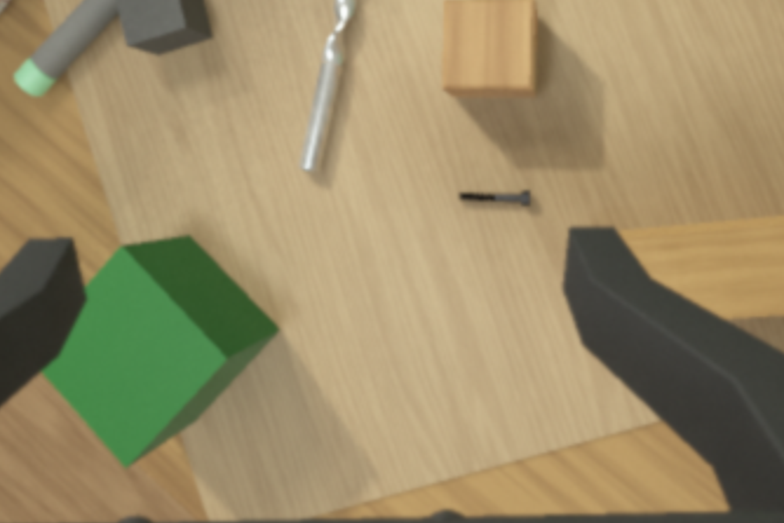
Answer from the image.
wrist view, how much up or down to line the jaws with pixel 665,432 in cm? Digits only. Count up as positive.
Answer: -16.9
To get the tool pointing straight at the block near 156,343, which way do I go and by how much in cm? Digits only. Use signs: + is right and up.
Answer: [-7.5, -12.6]
The block near 156,343: still ahead of the fingertips after they advance 20 centimeters in the direction they face? (yes/no)
Answer: No
how much left or right till im lined up with the block near 163,10
In cm, please. Digits only. Positive means right.
Answer: -8.1
How far past the fingertips, in the pointing direction, is the block near 757,263 in cm? Digits only.
Answer: 11.4
How far away from the viewer does the drill bit near 334,57 sit in cm? Digits only.
Answer: 36.3
